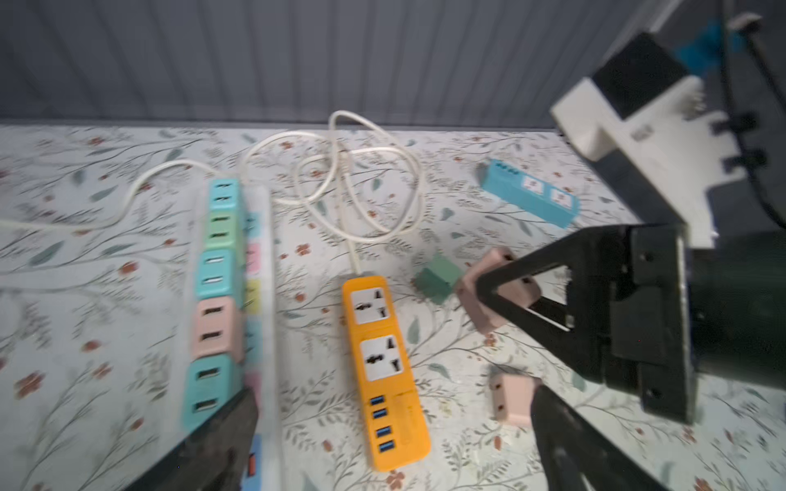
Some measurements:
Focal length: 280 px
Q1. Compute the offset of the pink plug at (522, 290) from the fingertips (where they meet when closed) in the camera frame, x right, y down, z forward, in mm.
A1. (80, -24, 75)

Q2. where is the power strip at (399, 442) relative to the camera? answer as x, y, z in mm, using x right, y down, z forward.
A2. (6, 147, 218)

